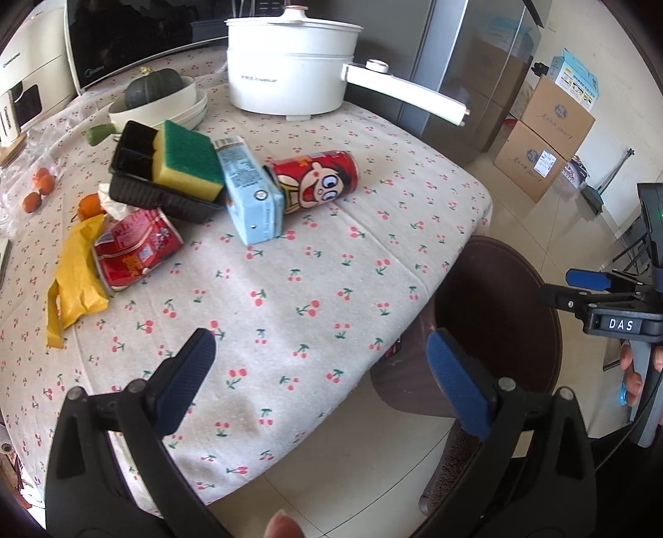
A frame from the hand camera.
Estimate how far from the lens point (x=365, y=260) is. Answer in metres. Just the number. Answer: 0.223
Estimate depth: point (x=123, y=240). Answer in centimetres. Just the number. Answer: 18.0
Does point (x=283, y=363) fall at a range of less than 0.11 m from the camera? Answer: no
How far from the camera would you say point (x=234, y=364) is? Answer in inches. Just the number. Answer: 6.7
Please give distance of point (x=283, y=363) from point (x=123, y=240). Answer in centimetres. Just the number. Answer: 17.8
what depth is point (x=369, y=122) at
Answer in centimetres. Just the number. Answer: 40.1
